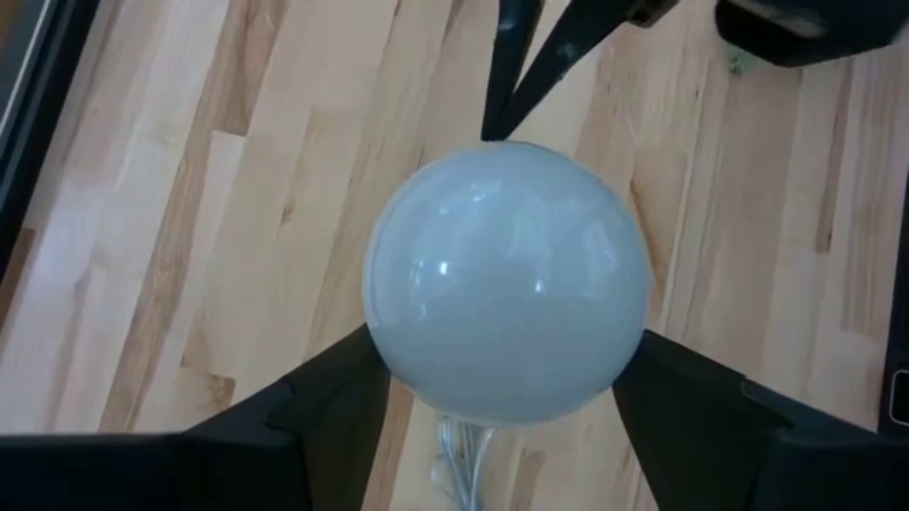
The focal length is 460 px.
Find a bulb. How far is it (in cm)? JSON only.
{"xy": [506, 271], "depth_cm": 8.1}
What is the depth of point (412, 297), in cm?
8.4
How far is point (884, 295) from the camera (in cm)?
39.6
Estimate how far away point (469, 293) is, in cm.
8.1
